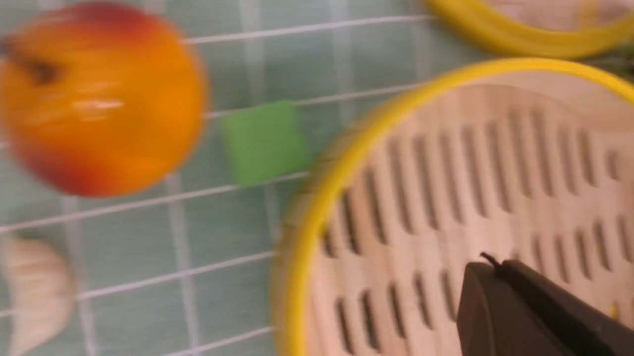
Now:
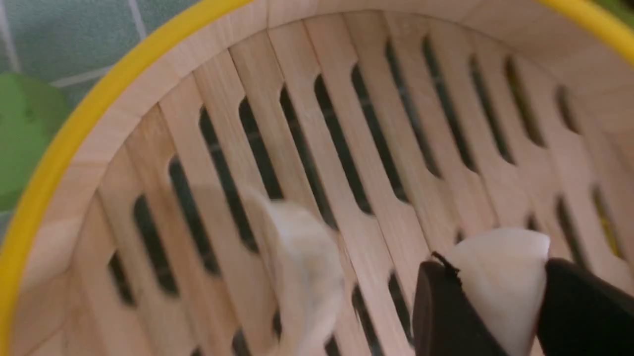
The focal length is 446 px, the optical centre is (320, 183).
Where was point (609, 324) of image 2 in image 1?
on the gripper
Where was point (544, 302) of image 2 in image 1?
on the gripper
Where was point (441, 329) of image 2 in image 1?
on the gripper
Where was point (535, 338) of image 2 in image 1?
on the gripper
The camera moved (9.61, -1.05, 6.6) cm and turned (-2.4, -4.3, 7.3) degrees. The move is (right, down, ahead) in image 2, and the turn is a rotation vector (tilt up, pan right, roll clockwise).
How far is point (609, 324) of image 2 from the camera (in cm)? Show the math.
Same point in image 1: it moves with the camera, so can't triangulate
Depth ~ 8.9 cm
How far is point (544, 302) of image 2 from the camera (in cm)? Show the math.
Same point in image 1: it moves with the camera, so can't triangulate
Depth ~ 11.1 cm
